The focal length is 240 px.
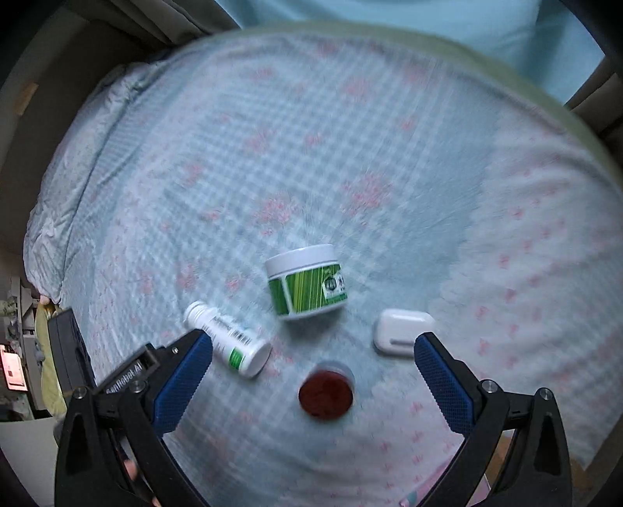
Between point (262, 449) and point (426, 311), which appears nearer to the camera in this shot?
point (426, 311)

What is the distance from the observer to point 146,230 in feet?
1.21

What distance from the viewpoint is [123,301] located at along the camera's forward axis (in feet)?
1.23

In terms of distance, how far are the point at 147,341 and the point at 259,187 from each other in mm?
337

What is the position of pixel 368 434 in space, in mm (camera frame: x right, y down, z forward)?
(68, 205, 233)

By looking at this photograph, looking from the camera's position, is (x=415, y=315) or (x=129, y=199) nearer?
(x=415, y=315)

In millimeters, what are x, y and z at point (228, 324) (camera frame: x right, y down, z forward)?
(-98, 69, 263)

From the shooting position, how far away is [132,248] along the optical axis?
0.38 m

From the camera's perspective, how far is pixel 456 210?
0.749 feet

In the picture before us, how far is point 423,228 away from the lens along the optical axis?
239 millimetres

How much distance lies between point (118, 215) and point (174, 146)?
0.22 meters

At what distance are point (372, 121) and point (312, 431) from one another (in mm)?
406

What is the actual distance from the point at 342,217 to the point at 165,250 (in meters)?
0.29

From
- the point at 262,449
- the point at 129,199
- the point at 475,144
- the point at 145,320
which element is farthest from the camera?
the point at 129,199

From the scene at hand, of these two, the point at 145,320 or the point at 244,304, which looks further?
the point at 145,320

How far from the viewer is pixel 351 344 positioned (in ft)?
0.83

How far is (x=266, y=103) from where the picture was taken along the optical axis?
316 millimetres

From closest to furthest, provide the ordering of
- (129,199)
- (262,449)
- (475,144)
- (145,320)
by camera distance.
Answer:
(475,144), (262,449), (145,320), (129,199)

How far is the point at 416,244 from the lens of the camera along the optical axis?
0.24 metres

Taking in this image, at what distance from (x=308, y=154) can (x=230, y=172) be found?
12.0 cm

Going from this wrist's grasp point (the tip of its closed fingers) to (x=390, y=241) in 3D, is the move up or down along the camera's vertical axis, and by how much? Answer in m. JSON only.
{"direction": "up", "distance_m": 0.062}

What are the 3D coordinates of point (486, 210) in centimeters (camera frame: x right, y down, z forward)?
(19.9, -6.3, 21.6)

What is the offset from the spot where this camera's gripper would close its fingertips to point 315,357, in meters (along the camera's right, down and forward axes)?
(0.003, 0.069, 0.132)

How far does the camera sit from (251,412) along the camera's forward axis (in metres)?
0.28

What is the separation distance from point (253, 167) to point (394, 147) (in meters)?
0.19

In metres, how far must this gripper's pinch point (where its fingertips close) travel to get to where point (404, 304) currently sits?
0.15

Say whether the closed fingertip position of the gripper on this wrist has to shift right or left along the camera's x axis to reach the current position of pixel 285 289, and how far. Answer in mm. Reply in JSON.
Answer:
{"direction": "left", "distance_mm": 25}
